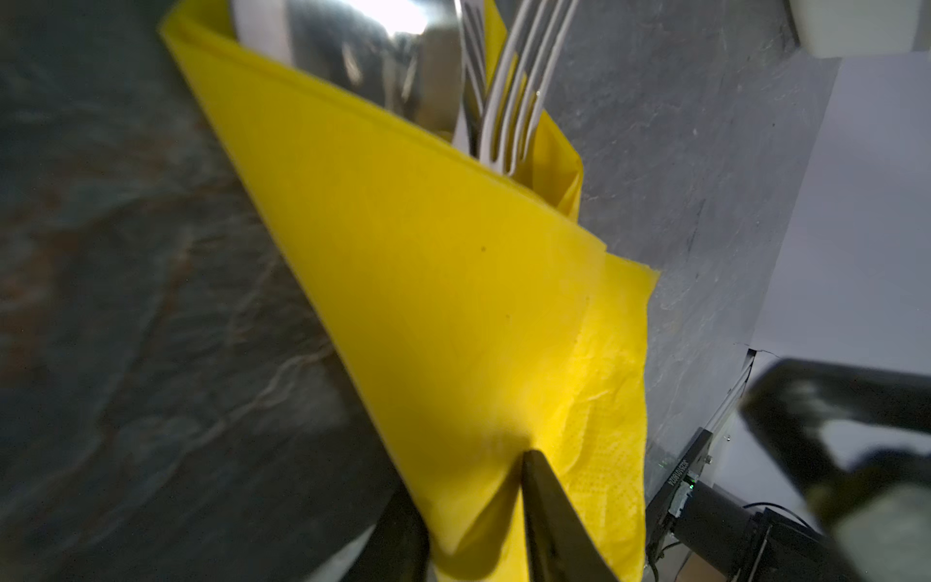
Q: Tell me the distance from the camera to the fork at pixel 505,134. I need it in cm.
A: Approximately 7.7 centimeters
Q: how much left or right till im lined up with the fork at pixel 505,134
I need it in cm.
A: Right by 0.9 centimeters
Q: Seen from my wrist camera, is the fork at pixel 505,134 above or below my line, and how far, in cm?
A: Up by 8.3 centimeters
